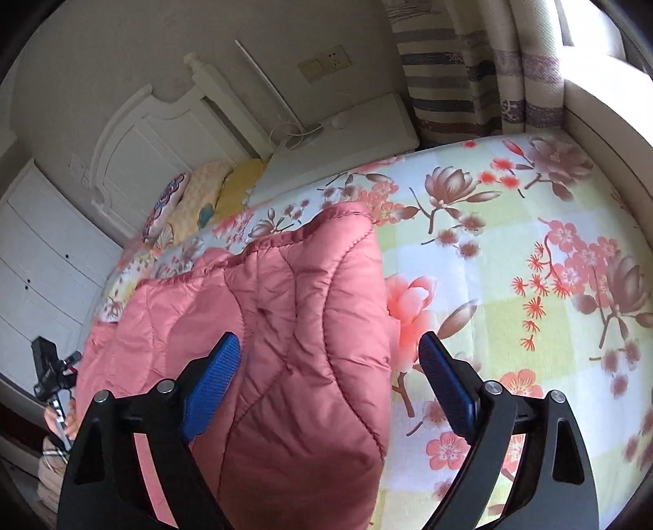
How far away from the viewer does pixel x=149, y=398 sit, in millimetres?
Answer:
59 millimetres
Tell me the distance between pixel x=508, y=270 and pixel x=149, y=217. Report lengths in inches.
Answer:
47.9 inches
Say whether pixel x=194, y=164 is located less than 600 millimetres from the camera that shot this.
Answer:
No
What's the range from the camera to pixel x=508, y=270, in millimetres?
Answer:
129 millimetres
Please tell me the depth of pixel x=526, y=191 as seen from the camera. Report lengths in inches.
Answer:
5.7 inches
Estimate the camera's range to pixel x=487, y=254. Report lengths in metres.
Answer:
0.142 metres
